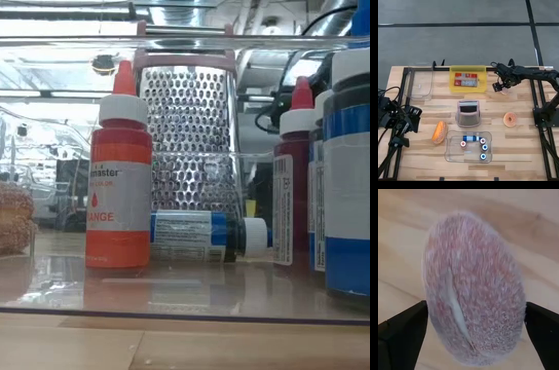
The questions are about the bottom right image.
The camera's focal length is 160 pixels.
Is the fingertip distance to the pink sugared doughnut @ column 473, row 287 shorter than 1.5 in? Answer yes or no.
Yes.
